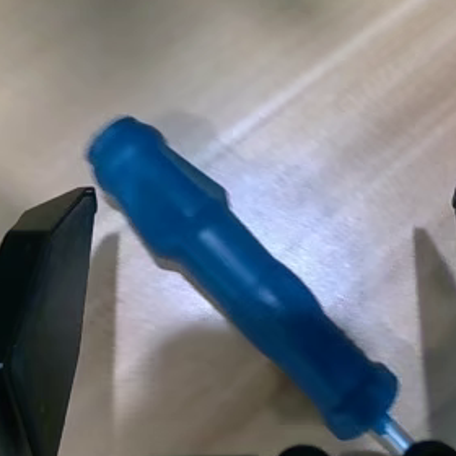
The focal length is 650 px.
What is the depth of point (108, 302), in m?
0.160
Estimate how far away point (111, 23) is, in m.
0.174
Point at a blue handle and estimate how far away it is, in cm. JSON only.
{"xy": [178, 207], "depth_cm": 14.9}
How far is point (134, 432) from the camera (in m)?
0.154
